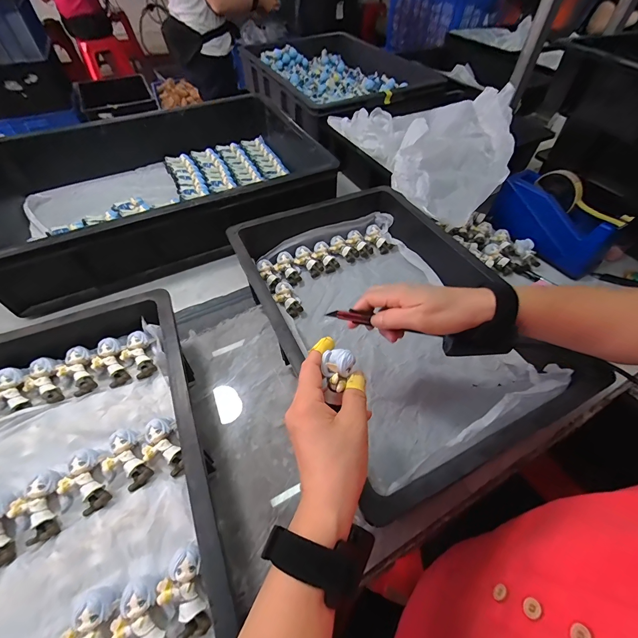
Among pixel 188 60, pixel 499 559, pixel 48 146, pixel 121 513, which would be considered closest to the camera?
pixel 499 559

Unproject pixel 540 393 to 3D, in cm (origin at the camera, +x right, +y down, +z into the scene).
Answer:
(25.2, 8.5, 36.4)

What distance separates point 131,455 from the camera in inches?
13.28

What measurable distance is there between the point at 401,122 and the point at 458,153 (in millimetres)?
265

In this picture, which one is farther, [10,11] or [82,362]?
[10,11]

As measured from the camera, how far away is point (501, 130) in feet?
1.872

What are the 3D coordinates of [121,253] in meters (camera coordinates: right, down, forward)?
(-0.322, -0.107, 0.520)

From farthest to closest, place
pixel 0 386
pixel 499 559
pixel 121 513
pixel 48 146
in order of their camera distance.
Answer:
pixel 48 146 → pixel 0 386 → pixel 121 513 → pixel 499 559

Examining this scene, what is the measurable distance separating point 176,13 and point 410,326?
5.782ft

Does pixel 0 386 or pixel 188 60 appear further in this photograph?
pixel 188 60

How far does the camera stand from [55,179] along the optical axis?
74.1 cm

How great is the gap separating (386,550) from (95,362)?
1.347 ft

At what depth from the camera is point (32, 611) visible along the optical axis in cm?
27.5

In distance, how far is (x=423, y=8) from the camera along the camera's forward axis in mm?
1783

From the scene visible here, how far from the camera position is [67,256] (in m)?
0.478

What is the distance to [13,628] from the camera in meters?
0.266

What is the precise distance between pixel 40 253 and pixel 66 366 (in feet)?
0.587

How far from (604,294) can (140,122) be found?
89.8cm

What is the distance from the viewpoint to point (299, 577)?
0.197 metres

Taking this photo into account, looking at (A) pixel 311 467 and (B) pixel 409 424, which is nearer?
(A) pixel 311 467

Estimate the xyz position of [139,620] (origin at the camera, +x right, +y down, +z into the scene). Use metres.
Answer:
(-0.145, 0.244, 0.258)

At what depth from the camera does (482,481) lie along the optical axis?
37.3 cm

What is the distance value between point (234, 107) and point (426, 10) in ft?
5.706
